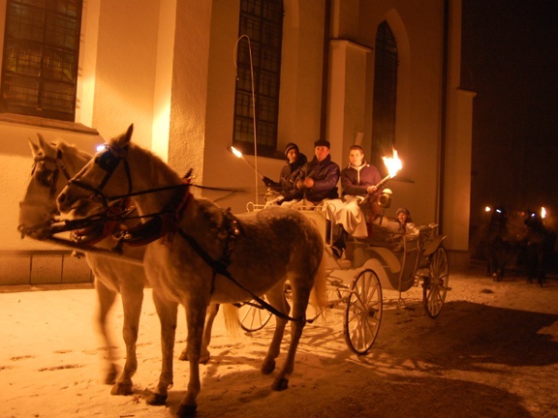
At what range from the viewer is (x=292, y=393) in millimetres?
4194

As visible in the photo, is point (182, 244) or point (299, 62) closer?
point (182, 244)

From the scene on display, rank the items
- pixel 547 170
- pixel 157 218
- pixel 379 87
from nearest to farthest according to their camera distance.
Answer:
pixel 157 218 → pixel 379 87 → pixel 547 170

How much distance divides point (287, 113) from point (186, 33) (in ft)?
12.8

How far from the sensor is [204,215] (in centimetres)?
385

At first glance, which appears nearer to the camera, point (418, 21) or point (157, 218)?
point (157, 218)

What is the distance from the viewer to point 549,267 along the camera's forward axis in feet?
60.9

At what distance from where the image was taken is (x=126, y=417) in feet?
11.3

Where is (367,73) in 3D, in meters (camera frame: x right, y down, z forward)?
(2.81, -4.31, 14.95)

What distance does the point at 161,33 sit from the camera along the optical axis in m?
9.77

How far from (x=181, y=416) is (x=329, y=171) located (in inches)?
151

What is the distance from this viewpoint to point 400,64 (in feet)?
53.3

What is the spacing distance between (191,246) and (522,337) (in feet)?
17.8

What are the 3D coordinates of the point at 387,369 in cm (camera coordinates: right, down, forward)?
(117, 173, 509)

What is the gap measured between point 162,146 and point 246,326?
14.2 ft

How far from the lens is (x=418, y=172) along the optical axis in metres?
16.5

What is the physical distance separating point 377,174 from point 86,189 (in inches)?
179

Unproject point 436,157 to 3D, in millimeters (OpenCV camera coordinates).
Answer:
(5616, -1850, 16892)

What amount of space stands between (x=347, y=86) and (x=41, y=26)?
302 inches

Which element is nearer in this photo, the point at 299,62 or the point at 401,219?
the point at 401,219

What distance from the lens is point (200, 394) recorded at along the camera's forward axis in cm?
404

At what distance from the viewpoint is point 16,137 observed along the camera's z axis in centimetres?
804

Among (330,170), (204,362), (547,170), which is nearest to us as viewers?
(204,362)
